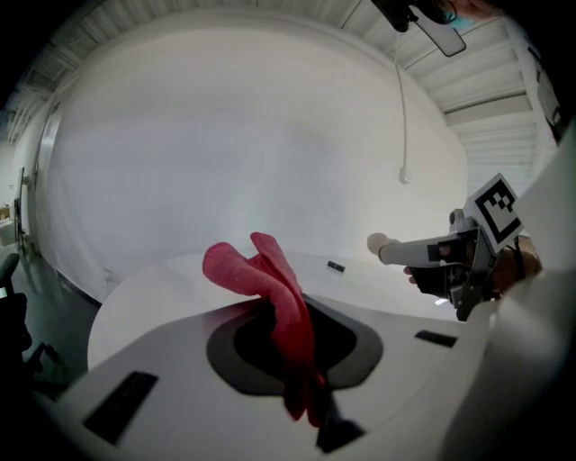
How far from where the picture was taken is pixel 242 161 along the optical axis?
0.506 meters

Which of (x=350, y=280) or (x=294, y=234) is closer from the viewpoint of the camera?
(x=350, y=280)

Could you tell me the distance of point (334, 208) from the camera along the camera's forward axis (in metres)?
0.625

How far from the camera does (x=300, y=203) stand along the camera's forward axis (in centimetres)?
59.0

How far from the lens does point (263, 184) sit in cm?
54.2

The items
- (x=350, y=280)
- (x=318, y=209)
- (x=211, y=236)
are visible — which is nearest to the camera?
(x=350, y=280)

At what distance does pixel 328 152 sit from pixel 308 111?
0.223 m

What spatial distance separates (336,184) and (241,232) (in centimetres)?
48.6

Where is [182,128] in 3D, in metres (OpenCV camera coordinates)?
(-0.470, -0.445, 0.417)

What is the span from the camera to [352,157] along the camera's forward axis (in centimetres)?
59.7

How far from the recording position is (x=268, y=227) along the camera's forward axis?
1.902 ft

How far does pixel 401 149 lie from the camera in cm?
65.3

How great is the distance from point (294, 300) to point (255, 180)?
532 millimetres

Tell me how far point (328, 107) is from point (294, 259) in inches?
29.52

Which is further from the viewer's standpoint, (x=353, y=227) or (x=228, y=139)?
(x=353, y=227)

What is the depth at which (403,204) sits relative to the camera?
27.91 inches

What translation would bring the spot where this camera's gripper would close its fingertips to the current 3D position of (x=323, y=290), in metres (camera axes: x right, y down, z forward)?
(0.093, 0.127, 0.265)

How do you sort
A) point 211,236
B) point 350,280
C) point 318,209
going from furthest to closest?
point 318,209 → point 211,236 → point 350,280

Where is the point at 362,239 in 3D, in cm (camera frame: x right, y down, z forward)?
(39.8, 5.2, 68.6)

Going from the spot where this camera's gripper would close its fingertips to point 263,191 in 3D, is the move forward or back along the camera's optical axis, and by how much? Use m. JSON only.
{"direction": "forward", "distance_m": 0.437}

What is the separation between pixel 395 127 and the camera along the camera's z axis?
2.024 ft

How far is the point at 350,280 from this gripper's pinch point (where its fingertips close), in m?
0.439

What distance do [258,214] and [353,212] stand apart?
46.3cm

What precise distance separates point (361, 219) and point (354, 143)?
1.299ft

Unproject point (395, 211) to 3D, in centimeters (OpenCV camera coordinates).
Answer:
(65.0, -11.3, 70.2)

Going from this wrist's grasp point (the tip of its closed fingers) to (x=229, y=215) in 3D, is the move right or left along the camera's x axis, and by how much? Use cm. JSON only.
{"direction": "left", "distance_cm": 25.9}

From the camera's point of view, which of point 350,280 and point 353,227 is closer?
point 350,280
